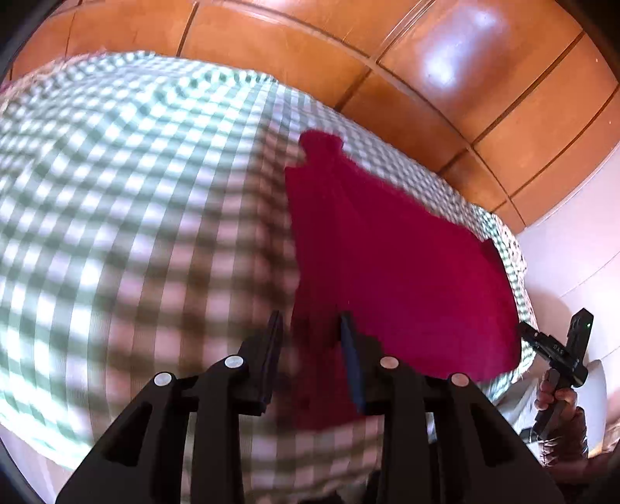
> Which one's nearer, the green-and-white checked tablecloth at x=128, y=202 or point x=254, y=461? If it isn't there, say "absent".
point x=254, y=461
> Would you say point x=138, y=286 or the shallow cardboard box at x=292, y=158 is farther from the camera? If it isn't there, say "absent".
absent
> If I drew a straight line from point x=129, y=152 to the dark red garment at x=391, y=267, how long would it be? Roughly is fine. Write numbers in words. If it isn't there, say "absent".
two hundred sixty-five millimetres
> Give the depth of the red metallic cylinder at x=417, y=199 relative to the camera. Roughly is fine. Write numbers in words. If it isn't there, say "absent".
absent
